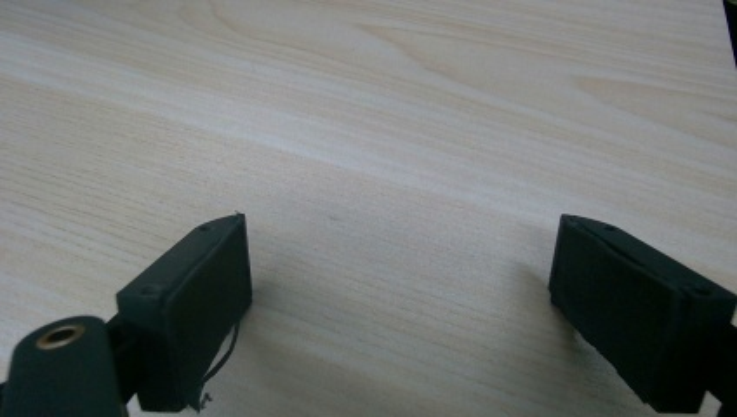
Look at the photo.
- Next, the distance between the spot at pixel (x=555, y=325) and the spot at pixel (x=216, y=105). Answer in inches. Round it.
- 5 inches
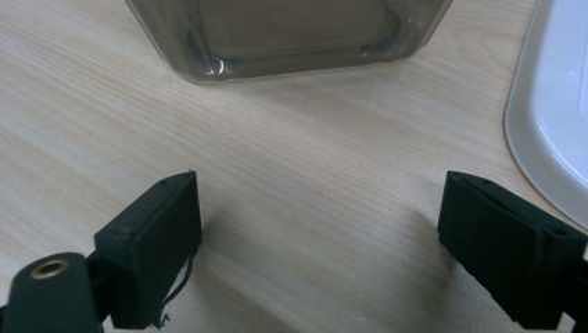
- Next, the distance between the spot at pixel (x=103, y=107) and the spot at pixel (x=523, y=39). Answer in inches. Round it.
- 8 inches
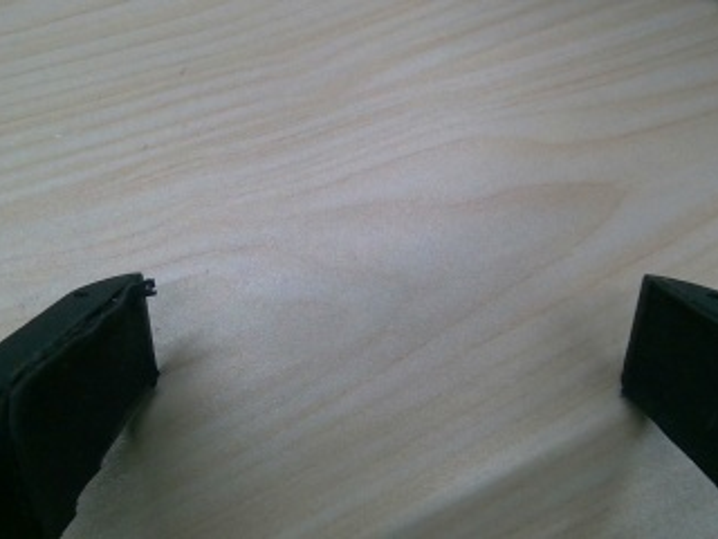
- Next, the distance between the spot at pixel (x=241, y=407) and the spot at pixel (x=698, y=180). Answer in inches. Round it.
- 5 inches
